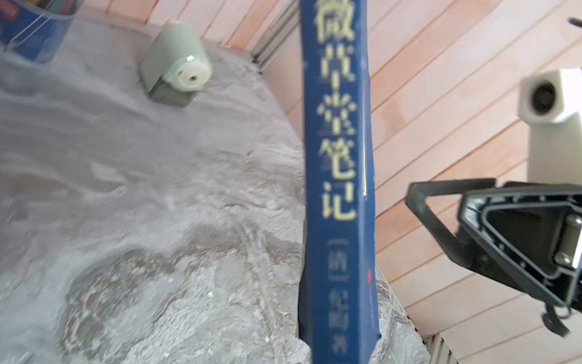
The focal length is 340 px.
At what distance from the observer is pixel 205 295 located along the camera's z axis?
0.386 metres

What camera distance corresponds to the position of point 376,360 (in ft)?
1.692

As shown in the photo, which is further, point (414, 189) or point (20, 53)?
point (20, 53)

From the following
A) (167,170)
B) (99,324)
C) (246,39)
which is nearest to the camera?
(99,324)

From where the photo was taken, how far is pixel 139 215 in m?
0.385

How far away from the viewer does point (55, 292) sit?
300 millimetres

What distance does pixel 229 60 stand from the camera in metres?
0.694

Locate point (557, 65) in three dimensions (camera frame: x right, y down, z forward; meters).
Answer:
(0.461, -0.190, 0.543)

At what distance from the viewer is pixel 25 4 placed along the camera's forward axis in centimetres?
34.1

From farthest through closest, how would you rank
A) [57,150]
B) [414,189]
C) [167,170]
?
[167,170] > [57,150] > [414,189]

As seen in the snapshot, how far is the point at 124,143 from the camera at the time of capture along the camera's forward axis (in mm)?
424

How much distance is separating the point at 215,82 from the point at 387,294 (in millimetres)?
481

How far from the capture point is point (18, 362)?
263 millimetres

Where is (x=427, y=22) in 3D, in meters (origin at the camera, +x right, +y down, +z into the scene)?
(0.264, -0.285, 0.638)

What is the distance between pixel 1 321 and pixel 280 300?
0.882 feet

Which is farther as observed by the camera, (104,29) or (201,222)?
(104,29)

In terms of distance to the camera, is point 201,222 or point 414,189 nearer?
point 414,189

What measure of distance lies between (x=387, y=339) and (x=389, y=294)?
95mm

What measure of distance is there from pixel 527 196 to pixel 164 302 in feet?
1.071

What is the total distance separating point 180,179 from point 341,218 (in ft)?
1.371

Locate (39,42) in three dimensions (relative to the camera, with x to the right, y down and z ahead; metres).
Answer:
(-0.236, -0.124, 0.370)

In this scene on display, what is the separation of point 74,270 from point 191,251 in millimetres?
112

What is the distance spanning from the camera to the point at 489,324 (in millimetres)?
659
